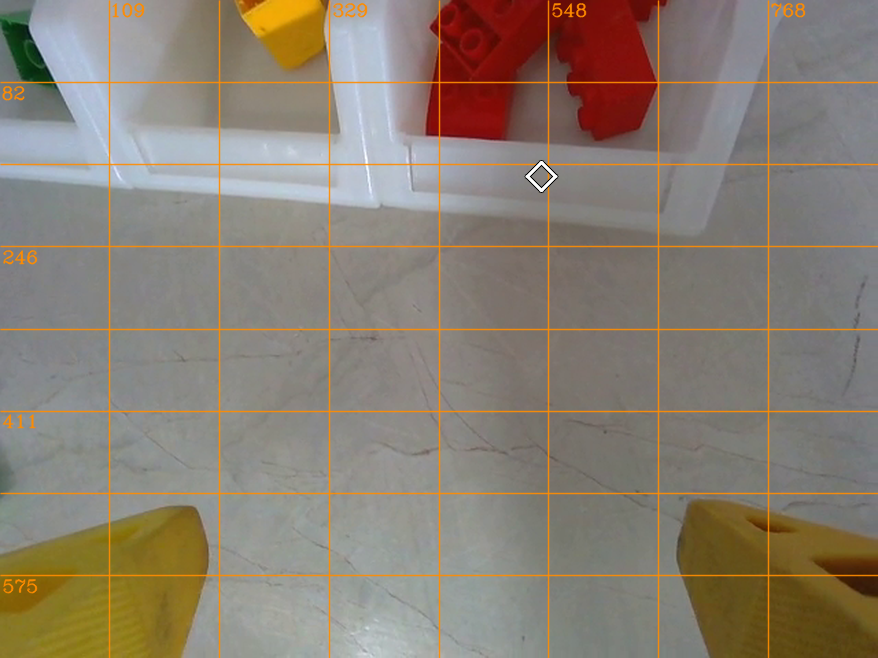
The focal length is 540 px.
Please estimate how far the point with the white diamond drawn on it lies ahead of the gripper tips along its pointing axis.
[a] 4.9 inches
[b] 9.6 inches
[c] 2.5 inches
[a] 4.9 inches
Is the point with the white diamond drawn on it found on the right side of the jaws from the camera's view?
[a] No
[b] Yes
[b] Yes
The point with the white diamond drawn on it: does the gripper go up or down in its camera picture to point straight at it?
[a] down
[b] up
[b] up
